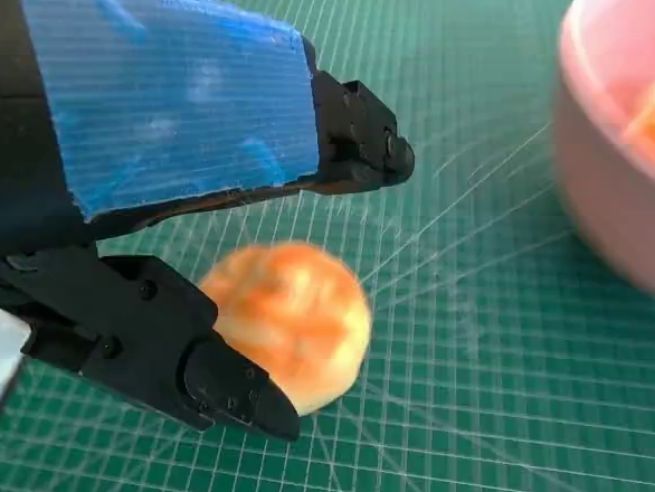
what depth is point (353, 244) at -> 22.9 cm
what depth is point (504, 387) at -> 18.4 cm
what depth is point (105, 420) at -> 18.8 cm
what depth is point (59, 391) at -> 19.6 cm
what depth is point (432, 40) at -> 32.2 cm
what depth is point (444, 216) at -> 23.5 cm
